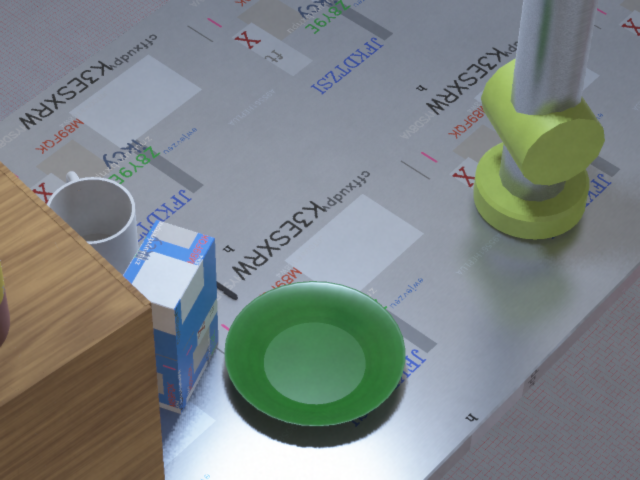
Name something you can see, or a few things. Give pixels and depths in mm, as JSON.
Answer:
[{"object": "plate", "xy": [315, 353], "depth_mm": 1788}]

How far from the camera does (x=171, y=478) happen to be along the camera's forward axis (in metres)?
1.695

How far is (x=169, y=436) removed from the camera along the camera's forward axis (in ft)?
5.662

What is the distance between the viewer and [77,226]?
73.46 inches

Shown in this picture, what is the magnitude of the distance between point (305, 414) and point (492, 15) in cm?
61.7

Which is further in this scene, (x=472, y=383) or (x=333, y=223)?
(x=333, y=223)

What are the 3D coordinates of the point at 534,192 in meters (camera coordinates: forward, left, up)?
(1.874, -0.221, 0.049)

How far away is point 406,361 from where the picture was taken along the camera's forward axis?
5.871 feet

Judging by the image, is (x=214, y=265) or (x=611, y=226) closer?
(x=214, y=265)

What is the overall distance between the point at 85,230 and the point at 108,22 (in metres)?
1.281

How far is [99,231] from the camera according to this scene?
188.1 cm

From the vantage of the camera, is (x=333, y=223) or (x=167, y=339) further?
(x=333, y=223)

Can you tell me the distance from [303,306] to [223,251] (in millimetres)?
116

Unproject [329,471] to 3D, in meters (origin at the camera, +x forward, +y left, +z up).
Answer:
(1.704, -0.009, -0.217)

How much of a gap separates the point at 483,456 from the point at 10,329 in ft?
4.208

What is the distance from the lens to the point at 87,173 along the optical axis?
1943mm

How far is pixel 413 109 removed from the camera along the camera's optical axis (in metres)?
2.016

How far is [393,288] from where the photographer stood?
1849 millimetres
